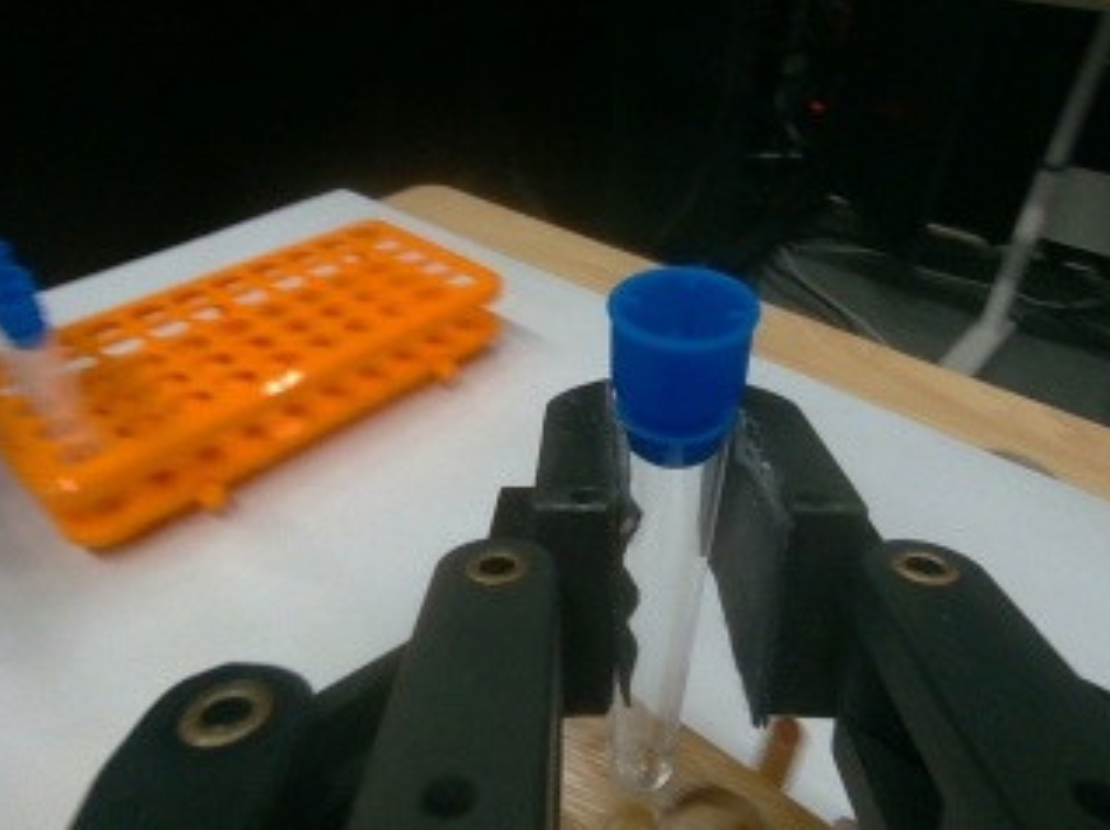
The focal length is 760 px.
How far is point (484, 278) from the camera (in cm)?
42.8
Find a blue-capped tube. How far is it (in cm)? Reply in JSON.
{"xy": [681, 313], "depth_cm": 7.5}
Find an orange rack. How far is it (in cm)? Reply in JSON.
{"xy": [243, 362], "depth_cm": 35.6}
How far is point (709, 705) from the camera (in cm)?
27.4
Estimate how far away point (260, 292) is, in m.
0.416
